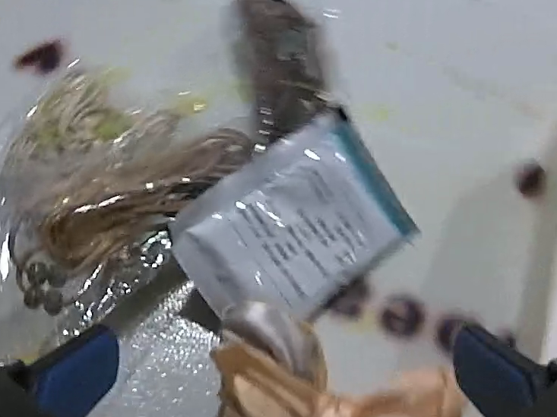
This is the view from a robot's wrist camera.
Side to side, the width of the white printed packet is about 7 centimetres.
